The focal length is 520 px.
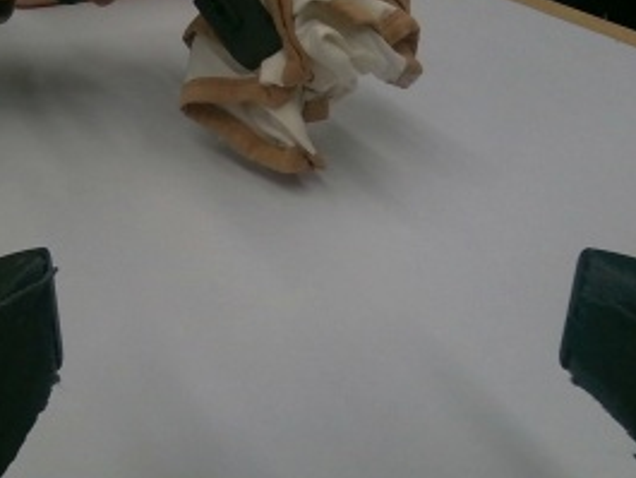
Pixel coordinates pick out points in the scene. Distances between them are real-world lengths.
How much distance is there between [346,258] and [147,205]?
93 mm

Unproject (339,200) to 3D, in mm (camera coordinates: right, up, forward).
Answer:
(10, 19, 253)

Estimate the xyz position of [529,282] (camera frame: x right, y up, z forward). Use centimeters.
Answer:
(8.7, -1.8, 22.6)

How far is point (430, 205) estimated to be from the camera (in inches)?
10.14

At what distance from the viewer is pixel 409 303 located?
8.23 inches

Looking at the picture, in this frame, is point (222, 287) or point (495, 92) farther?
point (495, 92)

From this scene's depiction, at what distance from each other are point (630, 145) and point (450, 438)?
234 mm

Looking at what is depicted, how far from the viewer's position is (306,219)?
23.9cm

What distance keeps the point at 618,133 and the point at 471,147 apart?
97mm

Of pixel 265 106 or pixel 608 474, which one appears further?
pixel 265 106

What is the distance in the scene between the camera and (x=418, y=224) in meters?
0.245

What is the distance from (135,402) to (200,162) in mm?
136

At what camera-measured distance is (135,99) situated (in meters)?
0.300

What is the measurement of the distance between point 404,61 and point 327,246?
0.292ft

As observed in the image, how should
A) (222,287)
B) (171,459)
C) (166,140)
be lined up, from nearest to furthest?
(171,459), (222,287), (166,140)

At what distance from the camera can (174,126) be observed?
0.929 ft

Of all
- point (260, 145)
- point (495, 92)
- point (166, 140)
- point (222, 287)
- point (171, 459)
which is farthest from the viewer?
point (495, 92)

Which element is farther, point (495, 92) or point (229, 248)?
point (495, 92)

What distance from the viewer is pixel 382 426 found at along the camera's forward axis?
16.9 cm

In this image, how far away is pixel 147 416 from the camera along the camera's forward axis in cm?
16.0

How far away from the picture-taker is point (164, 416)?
0.161 meters

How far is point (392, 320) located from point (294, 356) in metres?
0.042

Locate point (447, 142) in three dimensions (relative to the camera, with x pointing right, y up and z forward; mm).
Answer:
(72, 54, 301)
